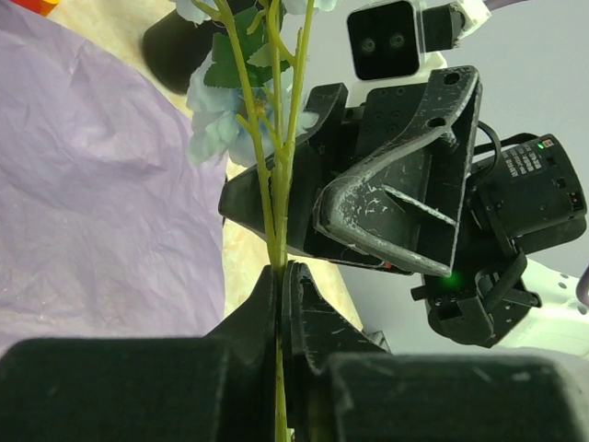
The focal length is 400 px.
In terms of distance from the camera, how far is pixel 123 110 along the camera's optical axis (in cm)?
39.9

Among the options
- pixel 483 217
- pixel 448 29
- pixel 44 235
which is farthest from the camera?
pixel 44 235

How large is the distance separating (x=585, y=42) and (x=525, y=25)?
0.093m

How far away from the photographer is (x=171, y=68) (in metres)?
0.509

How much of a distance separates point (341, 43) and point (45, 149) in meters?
0.609

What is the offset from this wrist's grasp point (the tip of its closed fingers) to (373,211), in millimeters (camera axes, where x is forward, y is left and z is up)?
(5, -33, 23)

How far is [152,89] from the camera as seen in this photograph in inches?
17.02

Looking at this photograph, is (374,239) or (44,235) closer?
(374,239)

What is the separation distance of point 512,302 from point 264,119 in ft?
0.810

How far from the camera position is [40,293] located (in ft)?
0.965

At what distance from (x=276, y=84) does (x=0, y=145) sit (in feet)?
0.940

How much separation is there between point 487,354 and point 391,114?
0.194m

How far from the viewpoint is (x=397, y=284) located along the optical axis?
0.811m

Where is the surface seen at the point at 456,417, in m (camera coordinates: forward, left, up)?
(0.030, -0.012, -0.015)

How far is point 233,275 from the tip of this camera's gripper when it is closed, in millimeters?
366

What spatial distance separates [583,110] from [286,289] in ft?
2.396

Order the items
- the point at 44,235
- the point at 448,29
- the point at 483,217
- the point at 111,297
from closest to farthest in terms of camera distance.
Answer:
the point at 448,29 < the point at 483,217 < the point at 44,235 < the point at 111,297

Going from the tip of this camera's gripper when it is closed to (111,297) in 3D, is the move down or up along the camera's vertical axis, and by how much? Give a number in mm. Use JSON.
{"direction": "down", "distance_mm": 47}

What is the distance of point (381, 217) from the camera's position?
0.159 metres

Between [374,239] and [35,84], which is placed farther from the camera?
[35,84]

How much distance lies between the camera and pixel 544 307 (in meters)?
0.297

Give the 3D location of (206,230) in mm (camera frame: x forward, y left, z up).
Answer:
(470, 104, -11)

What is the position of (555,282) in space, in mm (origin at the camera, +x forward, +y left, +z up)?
(318, -208, -49)

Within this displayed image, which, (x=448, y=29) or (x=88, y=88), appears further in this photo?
(x=88, y=88)

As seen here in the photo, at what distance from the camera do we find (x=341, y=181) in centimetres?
14.0

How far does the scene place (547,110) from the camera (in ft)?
2.167

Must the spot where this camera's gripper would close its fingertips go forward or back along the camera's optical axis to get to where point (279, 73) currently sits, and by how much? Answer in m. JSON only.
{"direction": "back", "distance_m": 0.025}
